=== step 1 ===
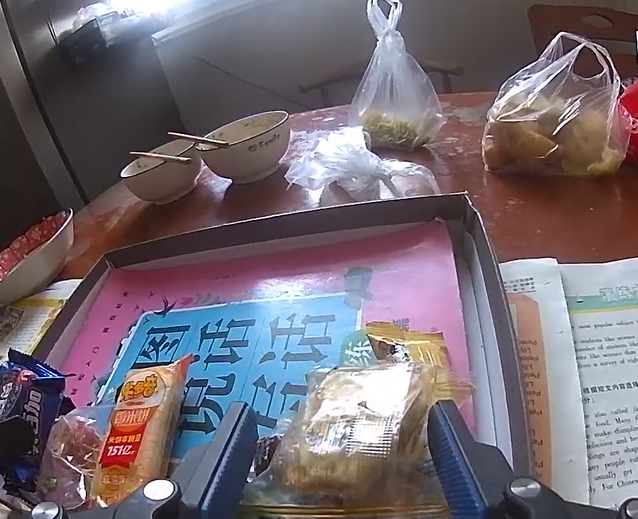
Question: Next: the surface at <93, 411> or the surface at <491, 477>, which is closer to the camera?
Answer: surface at <491, 477>

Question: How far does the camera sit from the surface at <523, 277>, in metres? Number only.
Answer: 0.223

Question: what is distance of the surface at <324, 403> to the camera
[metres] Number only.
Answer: 0.123

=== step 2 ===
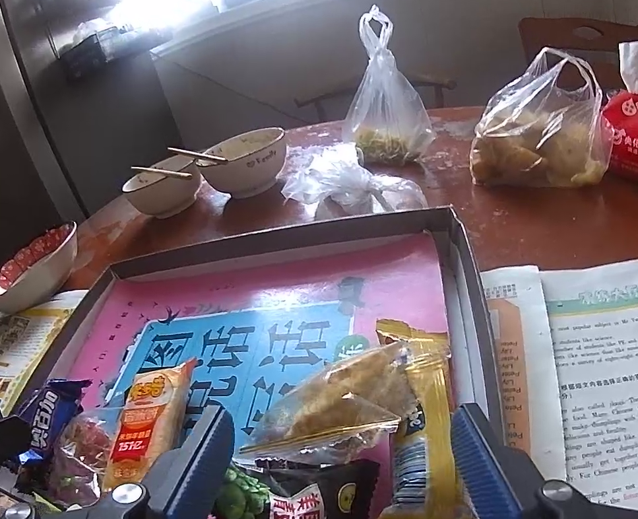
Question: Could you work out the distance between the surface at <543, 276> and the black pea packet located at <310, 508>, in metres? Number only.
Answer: 0.212

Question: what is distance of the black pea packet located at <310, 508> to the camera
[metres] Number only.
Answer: 0.116

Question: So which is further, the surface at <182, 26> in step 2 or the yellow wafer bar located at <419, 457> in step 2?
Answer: surface at <182, 26> in step 2

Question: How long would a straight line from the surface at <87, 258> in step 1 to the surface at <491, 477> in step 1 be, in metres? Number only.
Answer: 0.495

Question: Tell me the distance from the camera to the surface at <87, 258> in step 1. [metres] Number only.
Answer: 0.443

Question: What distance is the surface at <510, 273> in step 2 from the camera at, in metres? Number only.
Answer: 0.247

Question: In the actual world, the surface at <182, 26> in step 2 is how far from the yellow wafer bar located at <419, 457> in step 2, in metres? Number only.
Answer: 1.424

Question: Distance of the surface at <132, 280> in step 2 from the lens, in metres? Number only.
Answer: 0.345

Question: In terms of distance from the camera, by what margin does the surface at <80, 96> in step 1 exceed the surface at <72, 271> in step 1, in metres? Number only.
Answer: 0.435

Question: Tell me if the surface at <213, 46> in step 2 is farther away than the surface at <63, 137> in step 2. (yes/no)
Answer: Yes.

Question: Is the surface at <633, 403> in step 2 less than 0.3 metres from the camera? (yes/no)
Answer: Yes.

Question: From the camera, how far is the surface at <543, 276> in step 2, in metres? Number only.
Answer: 0.242

